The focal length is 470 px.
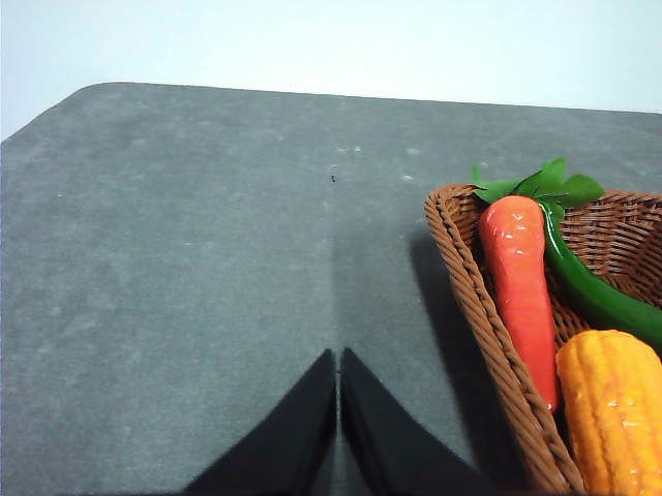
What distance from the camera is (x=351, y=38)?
0.679 metres

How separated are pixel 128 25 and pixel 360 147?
15.07 inches

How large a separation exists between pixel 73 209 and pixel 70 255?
7.0cm

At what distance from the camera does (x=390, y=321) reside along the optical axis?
31.1 centimetres

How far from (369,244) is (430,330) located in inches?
4.10

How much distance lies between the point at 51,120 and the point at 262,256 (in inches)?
15.00

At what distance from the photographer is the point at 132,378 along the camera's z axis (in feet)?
0.849

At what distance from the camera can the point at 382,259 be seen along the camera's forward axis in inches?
14.57

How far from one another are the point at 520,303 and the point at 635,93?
657 mm

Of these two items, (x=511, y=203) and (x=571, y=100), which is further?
(x=571, y=100)

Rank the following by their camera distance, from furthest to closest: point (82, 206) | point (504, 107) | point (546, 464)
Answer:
point (504, 107) > point (82, 206) > point (546, 464)

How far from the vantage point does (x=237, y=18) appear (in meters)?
0.656

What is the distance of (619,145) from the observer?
2.068ft

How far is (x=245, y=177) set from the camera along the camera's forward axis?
472 millimetres

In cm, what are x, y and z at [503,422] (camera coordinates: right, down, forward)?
(8.5, 9.3, 25.2)

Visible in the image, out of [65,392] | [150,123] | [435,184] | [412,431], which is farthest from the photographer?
[150,123]

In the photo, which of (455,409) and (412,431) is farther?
(455,409)

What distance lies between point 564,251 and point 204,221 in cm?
27.8

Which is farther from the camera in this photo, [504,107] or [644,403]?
[504,107]

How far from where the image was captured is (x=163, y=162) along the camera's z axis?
48.4cm

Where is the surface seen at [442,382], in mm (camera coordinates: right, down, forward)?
(57, 78, 272)

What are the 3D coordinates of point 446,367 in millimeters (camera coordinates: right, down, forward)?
(61, 72, 281)

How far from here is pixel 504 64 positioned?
710 millimetres
